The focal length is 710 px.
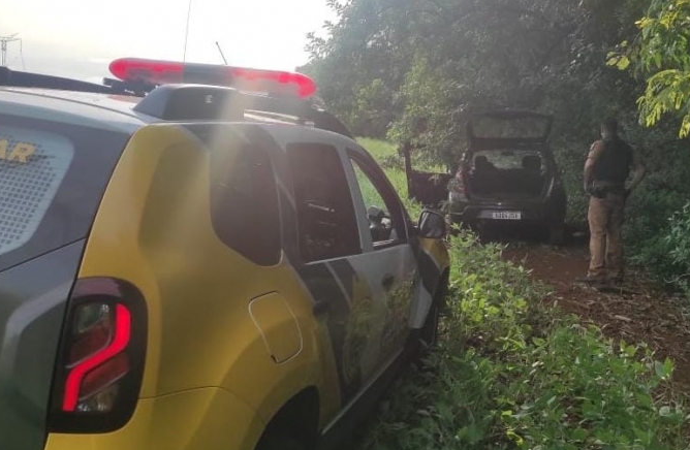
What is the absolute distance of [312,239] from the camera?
2.86 metres

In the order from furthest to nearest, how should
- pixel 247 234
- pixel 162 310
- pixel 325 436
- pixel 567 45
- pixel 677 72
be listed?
1. pixel 567 45
2. pixel 677 72
3. pixel 325 436
4. pixel 247 234
5. pixel 162 310

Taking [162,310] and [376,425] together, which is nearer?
[162,310]

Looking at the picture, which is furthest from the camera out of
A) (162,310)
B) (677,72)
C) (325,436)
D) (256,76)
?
(677,72)

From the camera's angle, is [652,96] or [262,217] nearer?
[262,217]

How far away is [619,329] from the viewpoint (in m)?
6.18

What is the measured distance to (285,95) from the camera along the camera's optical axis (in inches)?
136

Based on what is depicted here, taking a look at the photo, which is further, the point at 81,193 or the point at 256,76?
the point at 256,76

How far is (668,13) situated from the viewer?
4543 mm

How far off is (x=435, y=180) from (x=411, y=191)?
55 cm

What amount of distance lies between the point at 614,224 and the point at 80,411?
7089 mm

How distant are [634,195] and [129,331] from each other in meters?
9.33

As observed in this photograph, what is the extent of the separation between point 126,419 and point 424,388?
8.55 feet

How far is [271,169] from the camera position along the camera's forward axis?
257 cm

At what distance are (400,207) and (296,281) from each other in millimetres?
1795

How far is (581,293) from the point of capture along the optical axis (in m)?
7.42

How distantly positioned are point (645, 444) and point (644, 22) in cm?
295

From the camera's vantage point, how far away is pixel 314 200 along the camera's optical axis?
3.22 metres

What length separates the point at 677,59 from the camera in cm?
475

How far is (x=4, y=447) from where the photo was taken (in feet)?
5.76

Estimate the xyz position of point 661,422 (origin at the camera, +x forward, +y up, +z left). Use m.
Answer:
(3.41, -0.95, -1.52)

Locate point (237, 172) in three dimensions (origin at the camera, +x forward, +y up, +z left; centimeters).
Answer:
(238, 17, 36)

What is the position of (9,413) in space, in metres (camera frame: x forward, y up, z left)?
(1.76, -0.47, 0.83)
